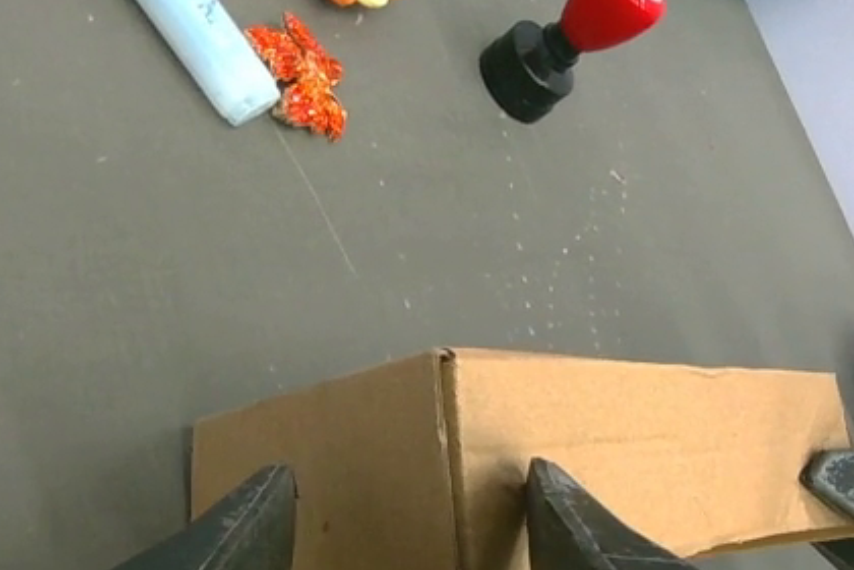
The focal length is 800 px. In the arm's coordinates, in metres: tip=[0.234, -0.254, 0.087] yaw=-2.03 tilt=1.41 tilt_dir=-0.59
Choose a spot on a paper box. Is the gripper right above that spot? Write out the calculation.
Paper box: pixel (411, 450)
Spot straight below the gripper: (405, 482)
Error right in the picture ~ -0.004 m
Error up in the picture ~ 0.004 m
Picture right, in the arm's axes = (cos(yaw), sin(yaw)) = (cos(-2.03), sin(-2.03)) = (-0.443, -0.896)
Picture up, in the arm's axes = (-sin(yaw), cos(yaw)) = (0.896, -0.443)
Move = error right * picture right + error up * picture up = -0.004 * (-0.443, -0.896) + 0.004 * (0.896, -0.443) = (0.005, 0.002) m
New position = tip + move = (0.234, -0.254) + (0.005, 0.002) = (0.239, -0.252) m
Length of the move = sqrt(0.005**2 + 0.002**2) = 0.005 m
Lined up (within 0.02 m)? 0.005 < 0.02, so yes
